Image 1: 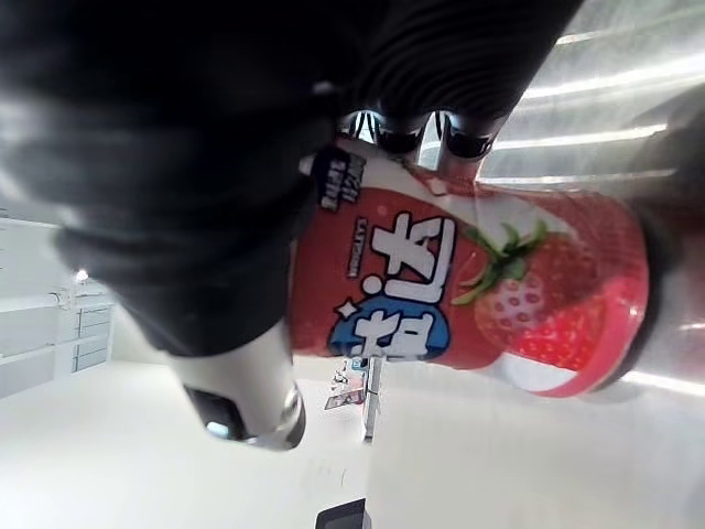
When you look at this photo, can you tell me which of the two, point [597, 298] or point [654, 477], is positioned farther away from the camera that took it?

Point [654, 477].

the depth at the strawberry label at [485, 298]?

8.8 centimeters.

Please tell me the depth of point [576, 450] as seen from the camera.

13.6 centimeters.

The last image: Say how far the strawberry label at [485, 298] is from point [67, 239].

8.9 centimeters.

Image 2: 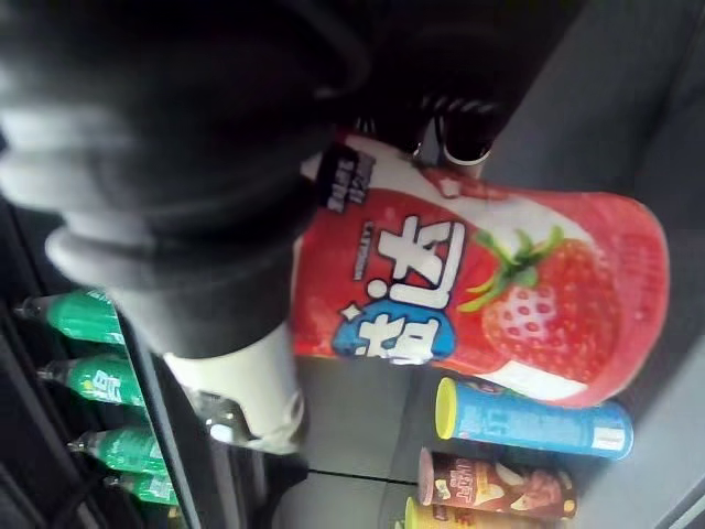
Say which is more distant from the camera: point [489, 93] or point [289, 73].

Point [489, 93].

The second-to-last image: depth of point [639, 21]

12.0 centimeters.

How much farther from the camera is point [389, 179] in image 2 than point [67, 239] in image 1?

3.0 centimeters.

